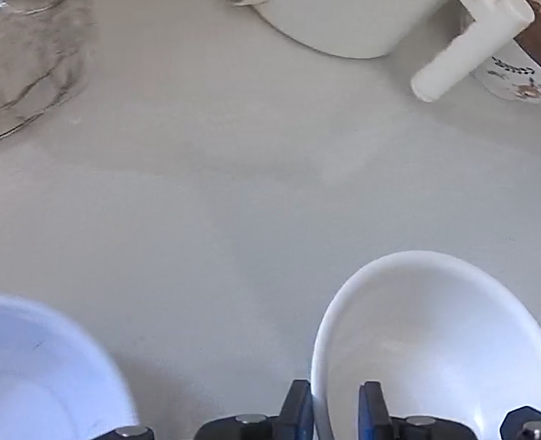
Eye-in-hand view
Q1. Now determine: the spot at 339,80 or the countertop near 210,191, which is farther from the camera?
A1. the spot at 339,80

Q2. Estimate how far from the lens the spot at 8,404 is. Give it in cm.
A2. around 23.4 cm

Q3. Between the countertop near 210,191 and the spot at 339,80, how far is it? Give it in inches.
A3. around 5.6 in

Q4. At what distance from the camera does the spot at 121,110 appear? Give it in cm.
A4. around 31.9 cm

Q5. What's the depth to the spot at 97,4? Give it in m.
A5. around 0.342 m

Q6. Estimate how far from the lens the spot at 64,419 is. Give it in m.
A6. around 0.241 m

